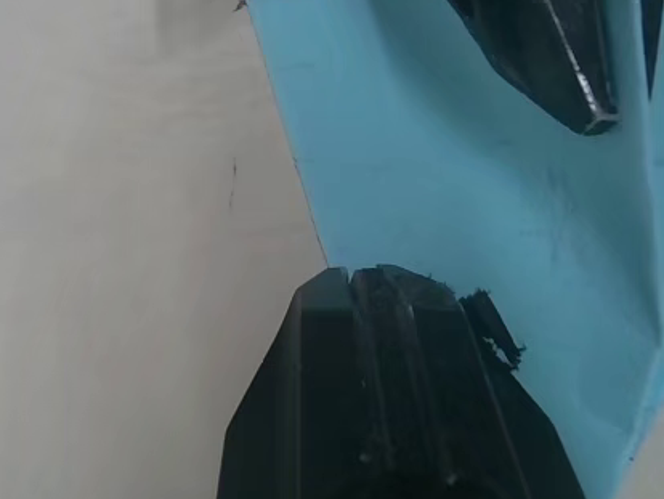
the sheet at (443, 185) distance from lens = 10.5 centimetres
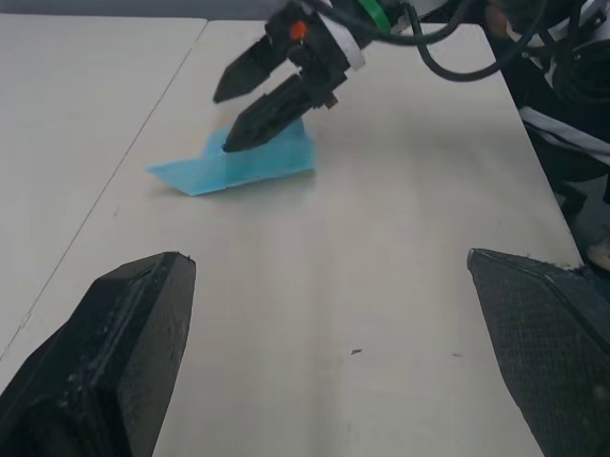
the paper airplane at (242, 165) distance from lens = 34.0 centimetres
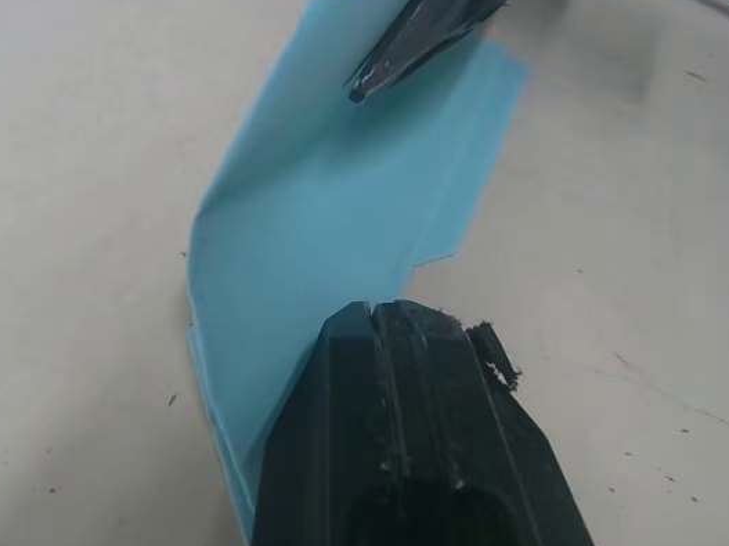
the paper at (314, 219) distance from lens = 10.5 centimetres
